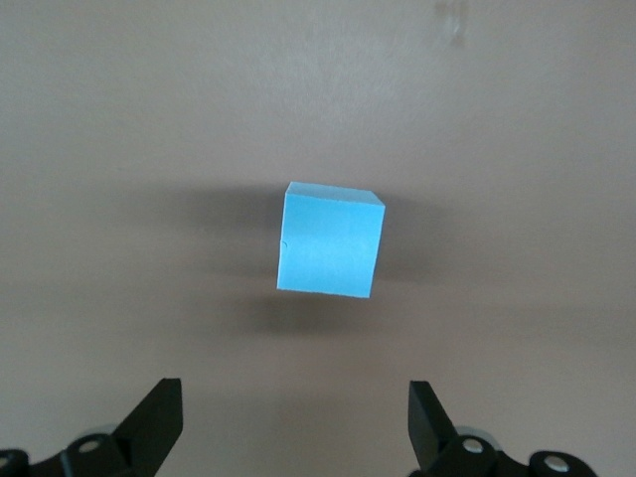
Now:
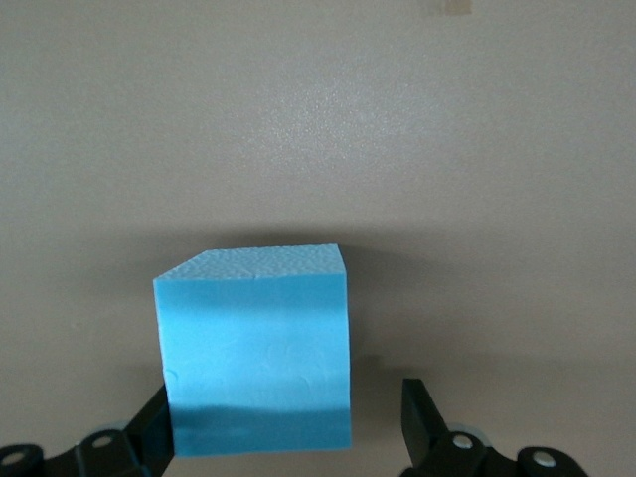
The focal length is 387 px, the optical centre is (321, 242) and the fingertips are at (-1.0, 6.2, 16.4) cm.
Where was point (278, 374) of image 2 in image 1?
[339, 252]
